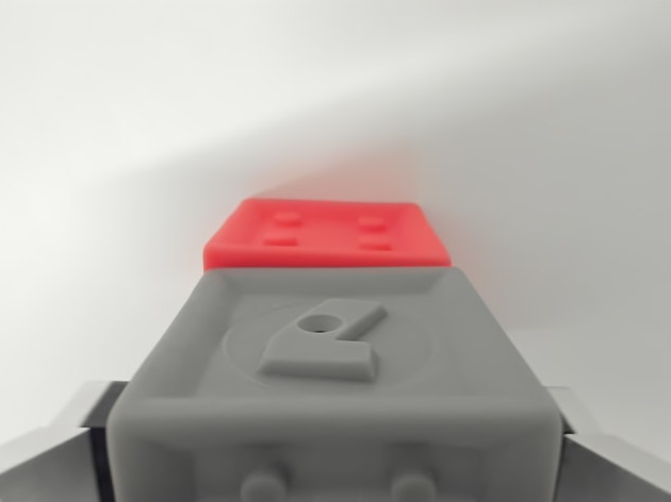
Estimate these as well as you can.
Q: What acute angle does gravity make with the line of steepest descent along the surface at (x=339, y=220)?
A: 3 deg
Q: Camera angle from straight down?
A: 17 deg
